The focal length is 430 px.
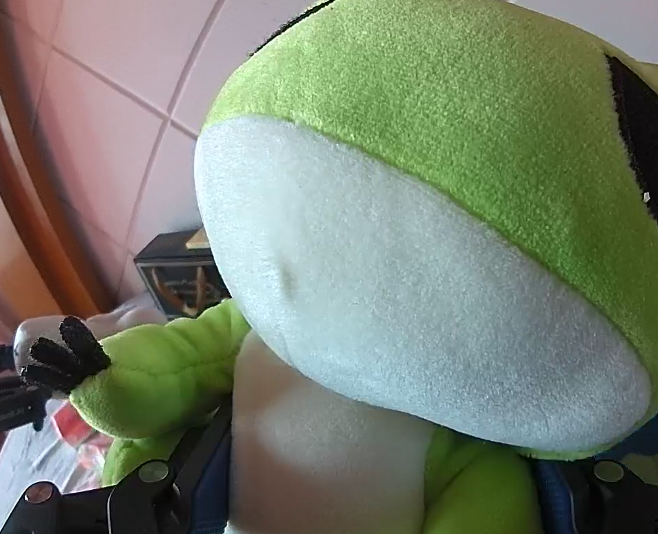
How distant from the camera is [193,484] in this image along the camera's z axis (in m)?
0.074

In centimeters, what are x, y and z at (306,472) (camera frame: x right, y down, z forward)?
(-0.5, 4.2, 8.0)

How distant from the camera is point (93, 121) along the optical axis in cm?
88.7

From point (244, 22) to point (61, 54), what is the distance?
1.684 ft

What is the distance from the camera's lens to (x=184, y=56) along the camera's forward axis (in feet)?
2.477

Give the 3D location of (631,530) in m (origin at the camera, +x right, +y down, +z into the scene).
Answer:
(0.052, 0.047, 0.050)

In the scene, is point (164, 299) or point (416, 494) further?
point (164, 299)

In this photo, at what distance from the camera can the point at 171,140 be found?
873mm

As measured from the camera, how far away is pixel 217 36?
2.359ft

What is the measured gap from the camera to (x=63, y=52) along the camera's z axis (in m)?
0.793

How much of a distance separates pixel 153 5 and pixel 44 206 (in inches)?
23.13

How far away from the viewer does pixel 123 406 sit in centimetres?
8.6

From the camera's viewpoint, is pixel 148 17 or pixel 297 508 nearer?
pixel 297 508

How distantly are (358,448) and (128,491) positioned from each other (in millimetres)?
49

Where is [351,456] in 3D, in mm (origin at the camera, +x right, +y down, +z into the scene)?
(4, 38, 80)

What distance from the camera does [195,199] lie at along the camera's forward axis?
37.32 inches

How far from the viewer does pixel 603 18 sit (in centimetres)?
52.3

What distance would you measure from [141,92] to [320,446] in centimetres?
94.7

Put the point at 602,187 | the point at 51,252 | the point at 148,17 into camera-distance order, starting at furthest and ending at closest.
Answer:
the point at 51,252, the point at 148,17, the point at 602,187

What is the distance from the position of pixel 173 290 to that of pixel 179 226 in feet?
0.580

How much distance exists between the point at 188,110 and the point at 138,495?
881mm

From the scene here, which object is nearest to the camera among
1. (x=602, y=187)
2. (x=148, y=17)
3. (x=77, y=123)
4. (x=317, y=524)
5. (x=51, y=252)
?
(x=602, y=187)
